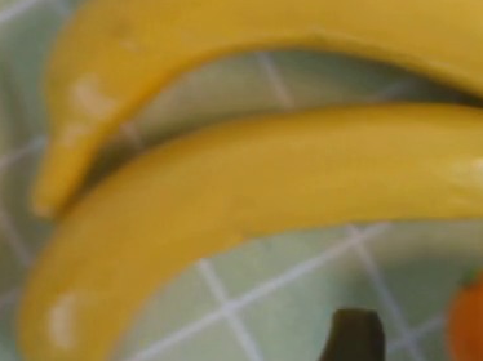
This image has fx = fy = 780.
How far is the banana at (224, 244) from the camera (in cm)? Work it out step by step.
Physical size ~ 14.9 cm
Edge pixels: (21, 353), (478, 109)
Apparent size = sqrt((478 - 21)**2 + (353 - 109)**2) = 518 px
Depth = focal length * physical size / apparent size = 780 * 14.9 / 518 = 22.4 cm
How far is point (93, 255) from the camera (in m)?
0.22
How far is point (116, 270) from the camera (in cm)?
22.1
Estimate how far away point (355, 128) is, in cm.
21.4
